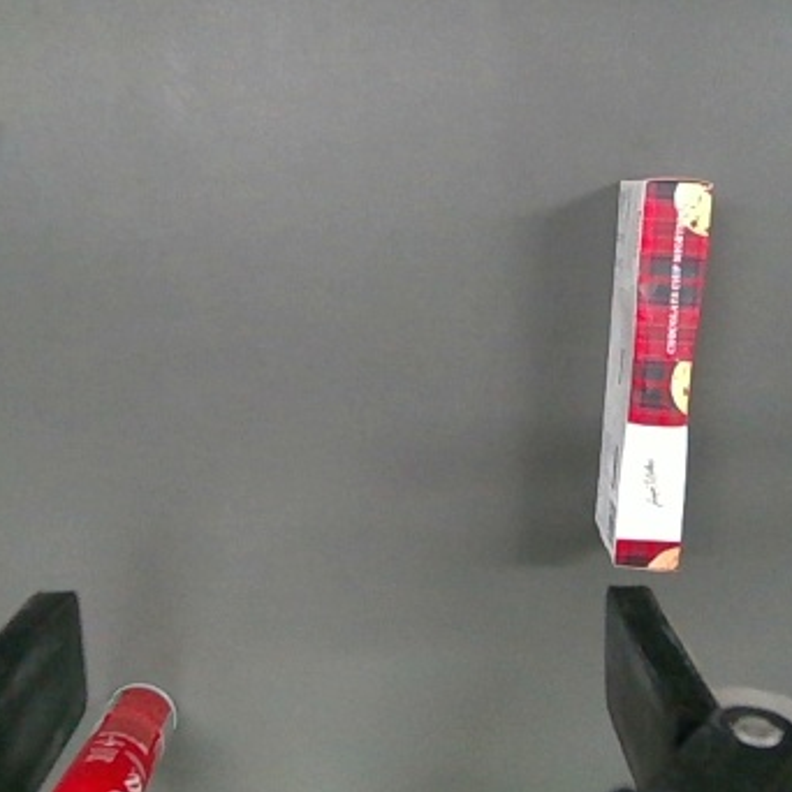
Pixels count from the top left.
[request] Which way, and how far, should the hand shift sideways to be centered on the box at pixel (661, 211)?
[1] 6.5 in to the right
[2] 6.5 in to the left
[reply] [1]
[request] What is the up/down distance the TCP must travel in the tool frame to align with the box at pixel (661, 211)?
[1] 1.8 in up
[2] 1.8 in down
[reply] [1]
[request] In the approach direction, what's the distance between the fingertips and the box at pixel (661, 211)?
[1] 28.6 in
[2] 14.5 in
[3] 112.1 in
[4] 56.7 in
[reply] [2]
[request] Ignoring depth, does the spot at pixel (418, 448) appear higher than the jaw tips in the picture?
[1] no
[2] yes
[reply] [2]
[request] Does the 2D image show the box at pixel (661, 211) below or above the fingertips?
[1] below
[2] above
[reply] [2]
